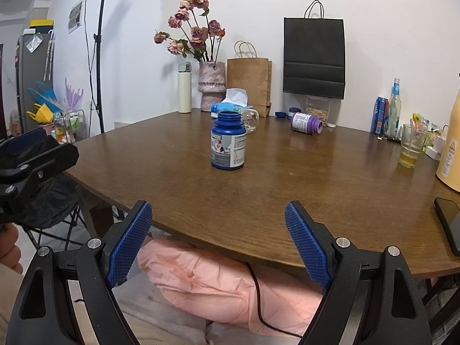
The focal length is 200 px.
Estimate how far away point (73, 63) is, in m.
1.541
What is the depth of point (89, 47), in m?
1.360
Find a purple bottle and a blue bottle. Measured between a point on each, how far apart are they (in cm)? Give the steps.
Purple bottle: at (307, 124), depth ~ 58.7 cm
Blue bottle: at (228, 133), depth ~ 33.5 cm
Offset across the image ~ 27.0 cm
Depth offset = 58.7 - 33.5 = 25.2 cm
Total distance = sqrt(offset across the image**2 + depth offset**2) = sqrt(27.0**2 + 25.2**2) = 36.9 cm
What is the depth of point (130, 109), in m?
1.323
